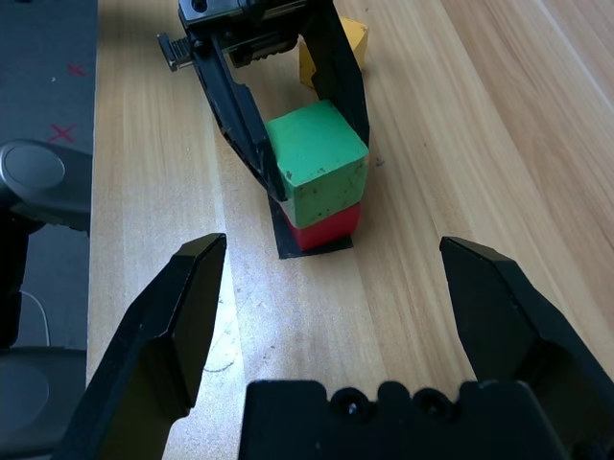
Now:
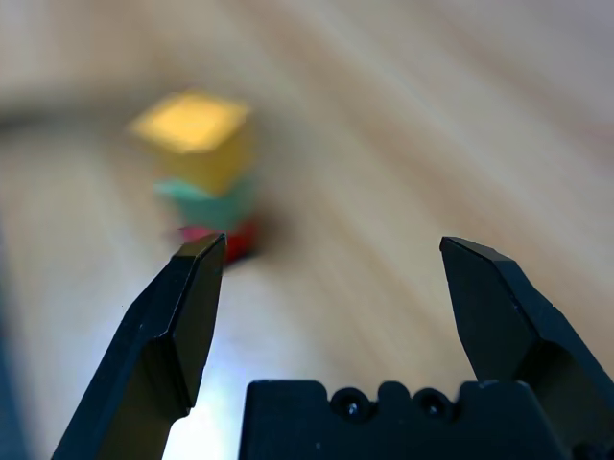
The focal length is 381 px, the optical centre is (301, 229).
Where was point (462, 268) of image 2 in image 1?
on the gripper
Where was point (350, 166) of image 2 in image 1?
[483, 167]
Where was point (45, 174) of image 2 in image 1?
[148, 84]
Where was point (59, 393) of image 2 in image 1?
[110, 325]
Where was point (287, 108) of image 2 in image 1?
[426, 74]
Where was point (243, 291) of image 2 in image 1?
[318, 280]
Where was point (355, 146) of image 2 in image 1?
[496, 143]
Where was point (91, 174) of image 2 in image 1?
[192, 97]
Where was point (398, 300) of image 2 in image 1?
hidden
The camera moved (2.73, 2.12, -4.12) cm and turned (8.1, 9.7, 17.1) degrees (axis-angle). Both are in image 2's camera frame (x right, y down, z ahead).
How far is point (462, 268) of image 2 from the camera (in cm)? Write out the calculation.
Match in image 1: it moves with the camera, so can't triangulate
Depth ≈ 11.4 cm
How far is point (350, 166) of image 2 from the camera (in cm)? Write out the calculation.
Match in image 1: (483, 167)
Lens distortion: small
With the camera's turn undone = (483, 167) rotated by (-8.1, -9.7, -17.1) degrees = (391, 185)
Parallax in x = 391 - 350 = 41 px
Pixels from centre = 391 - 301 = 90 px
Depth = (focal length · move right - pixels from centre · move ahead) / parallax = (381 · 2.73 - 90 · (-4.12)) / 41 = (1040.13 - (-370.8)) / 41 = 1410.93 / 41 = 34.4 cm
